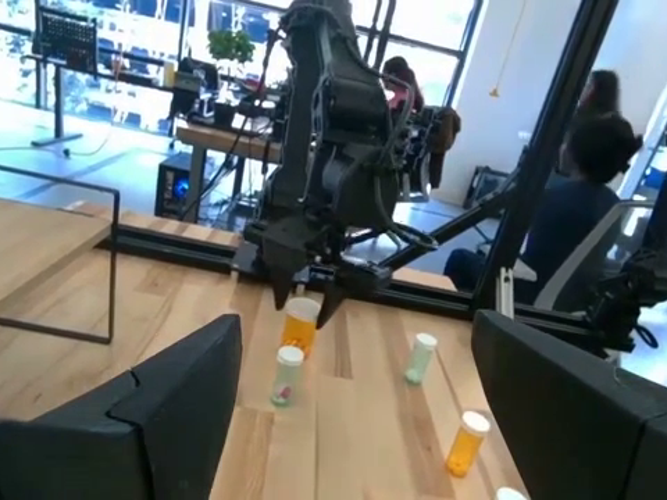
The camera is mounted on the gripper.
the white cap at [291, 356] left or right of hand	left
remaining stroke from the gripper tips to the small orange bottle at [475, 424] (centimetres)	24.7
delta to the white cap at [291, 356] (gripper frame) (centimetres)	3.6 to the left, 19.7 down and 29.8 forward
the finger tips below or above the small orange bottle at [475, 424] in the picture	above
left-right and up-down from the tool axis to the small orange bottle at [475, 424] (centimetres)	14.0 to the right and 23.9 down
